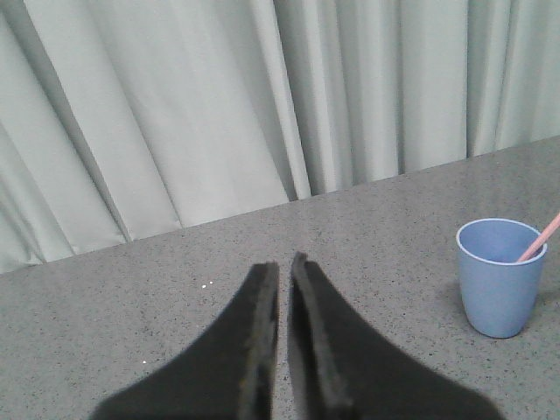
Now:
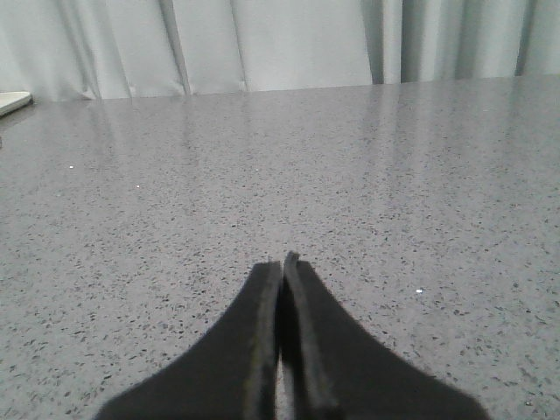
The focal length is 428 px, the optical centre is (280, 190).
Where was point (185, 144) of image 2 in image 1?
[145, 327]
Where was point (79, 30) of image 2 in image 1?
[14, 208]
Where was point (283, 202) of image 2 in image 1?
hidden
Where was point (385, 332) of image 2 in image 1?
out of view
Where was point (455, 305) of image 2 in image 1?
out of view
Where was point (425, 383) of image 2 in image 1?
on the gripper
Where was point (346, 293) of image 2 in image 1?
out of view
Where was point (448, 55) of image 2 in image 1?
[344, 165]
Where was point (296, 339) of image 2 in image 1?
on the gripper
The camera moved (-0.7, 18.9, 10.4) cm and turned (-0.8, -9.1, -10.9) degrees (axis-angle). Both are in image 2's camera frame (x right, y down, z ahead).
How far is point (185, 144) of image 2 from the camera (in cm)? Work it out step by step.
In image 1: (145, 327)
Lens distortion: small
Without the rotation = (145, 327) rotated by (0.8, 9.1, 10.9) degrees = (195, 295)
Shift in y = 295 - 144 = 151 px
Pixels from centre = 295 - 190 = 105 px
Depth = (focal length * move down - pixels from centre * move ahead) / shift = (428 * 18.9 - 105 * 10.4) / 151 = (8089.2 - 1092) / 151 = 6997.2 / 151 = 46.3 cm
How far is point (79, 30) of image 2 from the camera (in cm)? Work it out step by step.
In image 1: (14, 208)
Lens distortion: small
Without the rotation = (14, 208) rotated by (0.8, 9.1, 10.9) degrees = (102, 160)
Shift in y = 160 - 30 = 130 px
Pixels from centre = 160 - 190 = -30 px
Depth = (focal length * move down - pixels from centre * move ahead) / shift = (428 * 18.9 - (-30) * 10.4) / 130 = (8089.2 - (-312)) / 130 = 8401.2 / 130 = 64.6 cm
